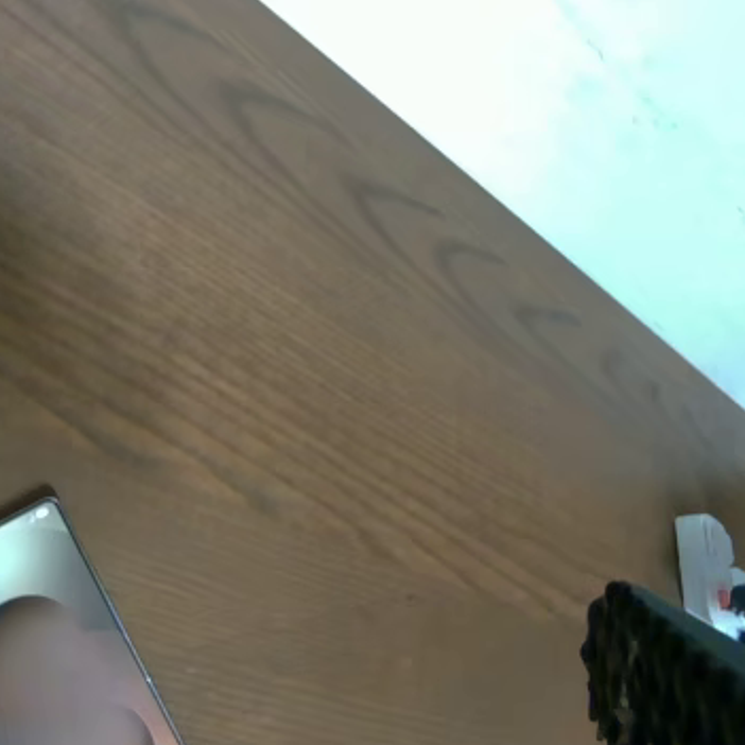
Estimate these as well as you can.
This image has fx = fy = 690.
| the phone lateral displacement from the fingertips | 8.7 cm to the left |
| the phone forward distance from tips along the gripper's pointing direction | 11.3 cm |
